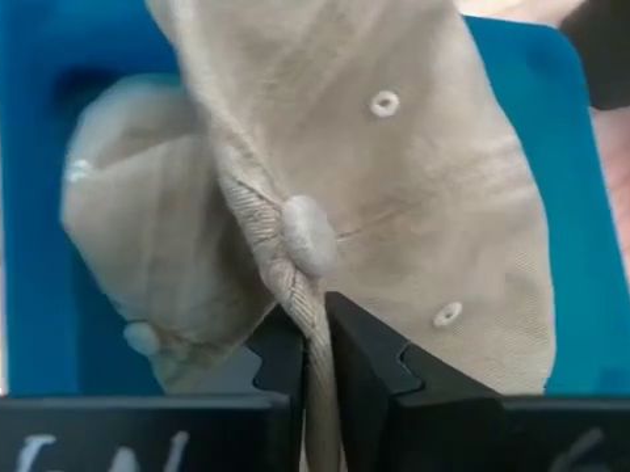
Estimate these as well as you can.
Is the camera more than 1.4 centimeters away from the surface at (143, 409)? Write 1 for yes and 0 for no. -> 1
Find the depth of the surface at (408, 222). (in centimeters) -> Somewhere near 12.9 centimeters.
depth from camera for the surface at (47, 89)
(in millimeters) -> Somewhere near 166 millimeters.
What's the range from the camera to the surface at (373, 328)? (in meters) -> Somewhere near 0.084 meters.
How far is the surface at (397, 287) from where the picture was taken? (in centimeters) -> 13.0 centimeters from the camera.
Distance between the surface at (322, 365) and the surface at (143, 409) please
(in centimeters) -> That's roughly 5.2 centimeters.
